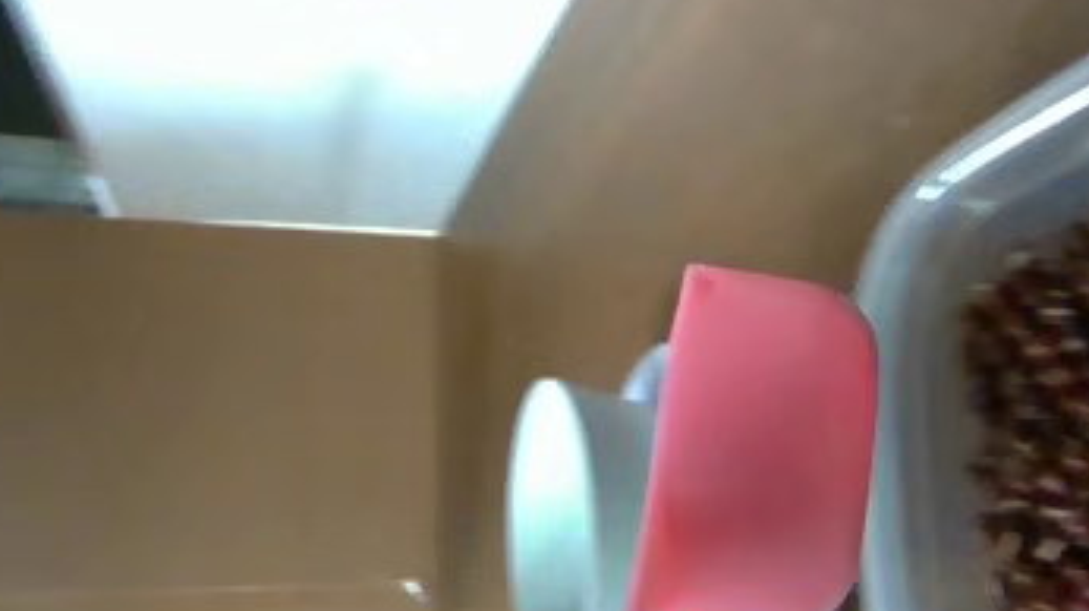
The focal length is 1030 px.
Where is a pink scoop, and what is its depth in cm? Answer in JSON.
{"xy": [766, 407], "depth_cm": 11.2}
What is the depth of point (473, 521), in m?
0.970
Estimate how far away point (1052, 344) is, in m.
0.191
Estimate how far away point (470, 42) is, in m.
0.793
